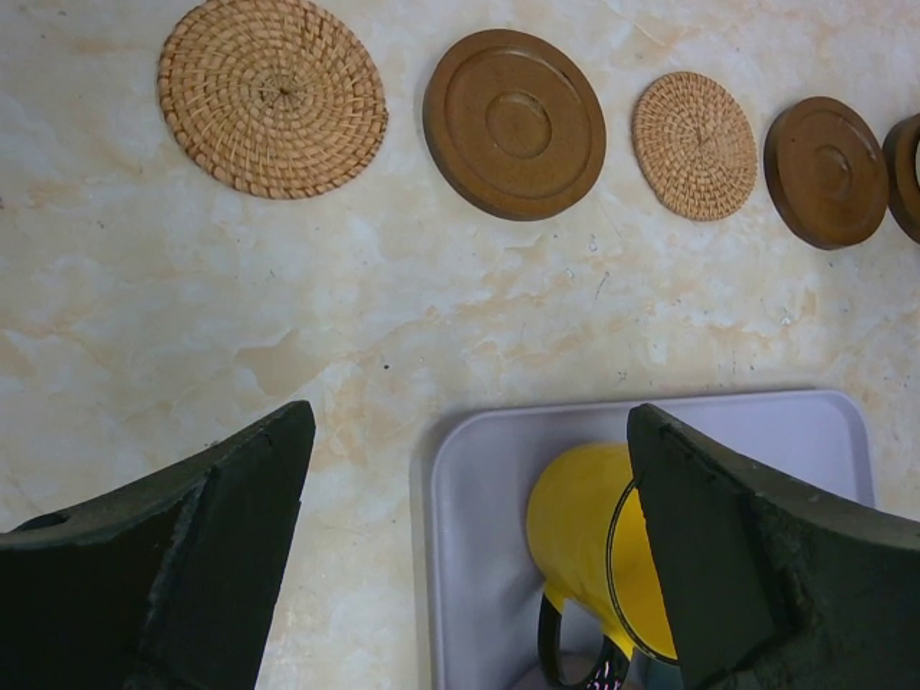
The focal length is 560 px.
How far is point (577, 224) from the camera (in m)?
0.331
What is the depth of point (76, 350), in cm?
24.0
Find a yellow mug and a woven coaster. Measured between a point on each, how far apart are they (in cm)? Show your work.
Yellow mug: at (585, 521), depth ≈ 24.0 cm
Woven coaster: at (269, 86), depth ≈ 27.6 cm
Gap across the image ≈ 25.2 cm
Depth gap = 27.6 − 24.0 = 3.6 cm
Total distance = √(gap across the image² + depth gap²) = √(25.2² + 3.6²) = 25.5 cm
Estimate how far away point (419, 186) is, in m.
0.301
